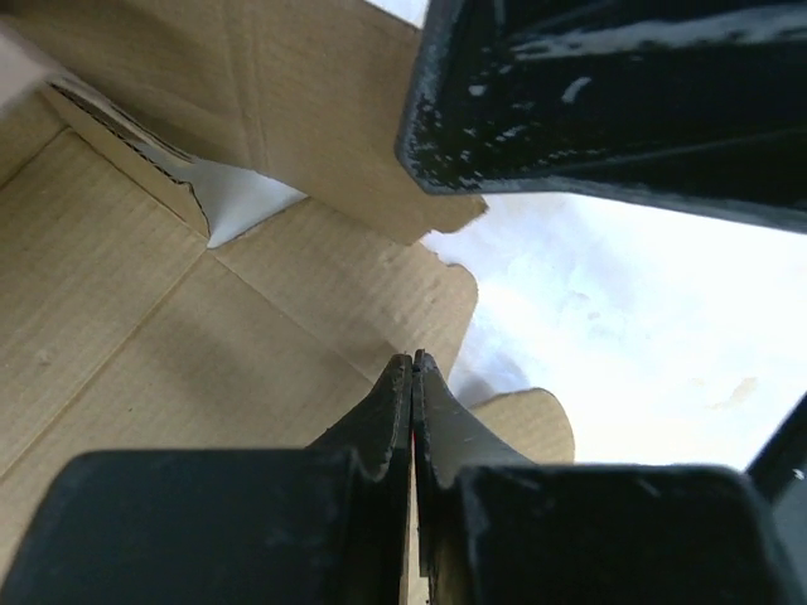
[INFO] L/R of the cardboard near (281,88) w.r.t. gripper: left
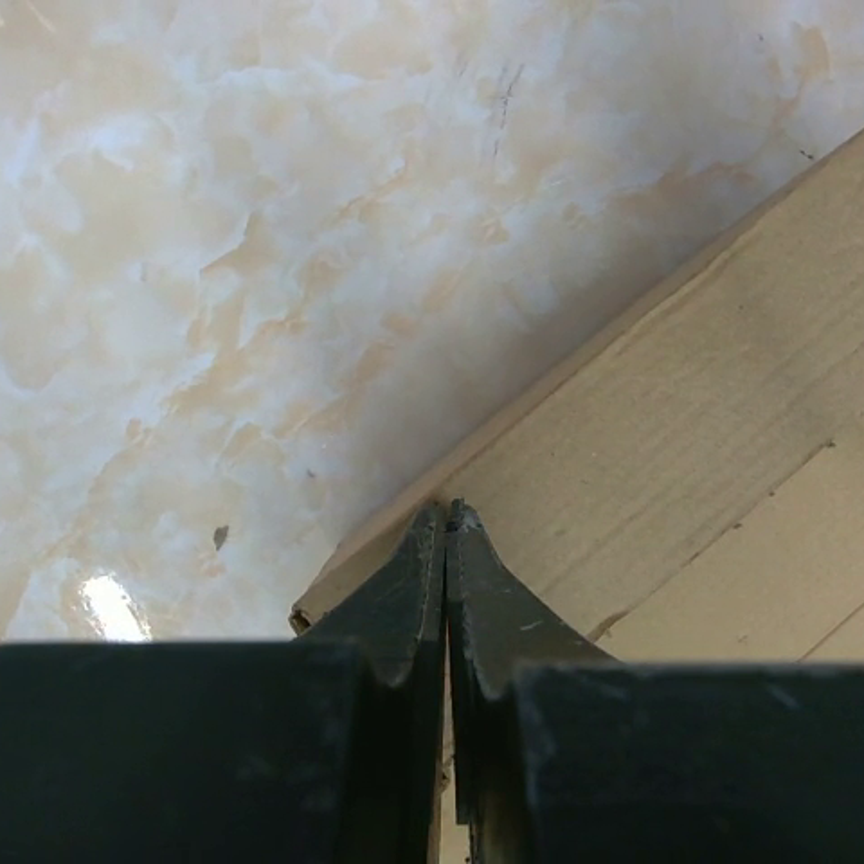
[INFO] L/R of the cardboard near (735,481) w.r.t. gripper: right
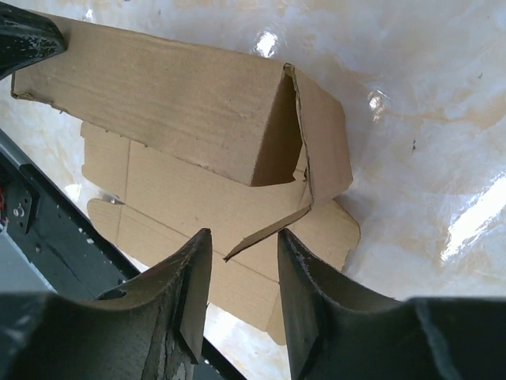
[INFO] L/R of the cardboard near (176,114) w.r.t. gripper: left
